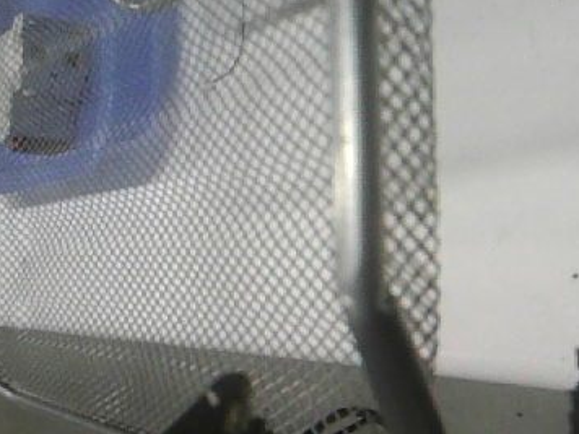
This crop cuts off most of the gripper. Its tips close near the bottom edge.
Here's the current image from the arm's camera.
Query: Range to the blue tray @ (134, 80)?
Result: 38.7 cm or so.
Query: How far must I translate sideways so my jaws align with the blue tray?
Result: Probably 13.4 cm to the left.
